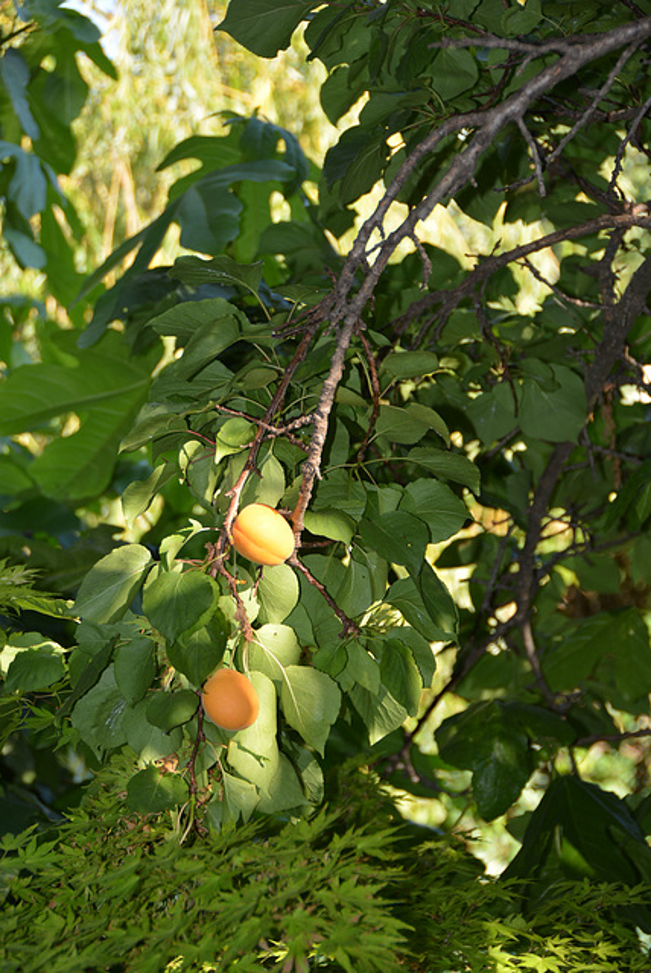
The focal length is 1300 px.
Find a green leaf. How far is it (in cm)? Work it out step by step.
Pixel: (257, 739)
Endpoints: (260, 792), (263, 674)
Size in the image = √((263 - 260)² + (792 - 674)²) = 118 px
Physical size ≈ 8.7 cm
Distance = focal length · physical size / size in the image = 1300 · 8.7 / 118 = 95.8 cm
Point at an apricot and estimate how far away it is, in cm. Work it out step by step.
Pixel: (262, 534)
Endpoints: (238, 514), (288, 557)
Size in the image = √((288 - 238)² + (557 - 514)²) = 66 px
Physical size ≈ 4.6 cm
Distance = focal length · physical size / size in the image = 1300 · 4.6 / 66 = 90.6 cm
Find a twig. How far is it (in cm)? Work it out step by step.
Pixel: (373, 393)
Endpoints: (361, 462), (362, 332)
Size in the image = √((362 - 361)² + (462 - 332)²) = 130 px
Physical size ≈ 10.4 cm
Distance = focal length · physical size / size in the image = 1300 · 10.4 / 130 = 104.0 cm
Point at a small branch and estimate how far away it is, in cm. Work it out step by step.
Pixel: (259, 434)
Endpoints: (213, 555), (326, 303)
Size in the image = √((326 - 213)² + (555 - 303)²) = 276 px
Physical size ≈ 20.7 cm
Distance = focal length · physical size / size in the image = 1300 · 20.7 / 276 = 97.5 cm
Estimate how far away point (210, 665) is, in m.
0.903
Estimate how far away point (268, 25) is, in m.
1.271
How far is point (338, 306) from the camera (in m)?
0.984
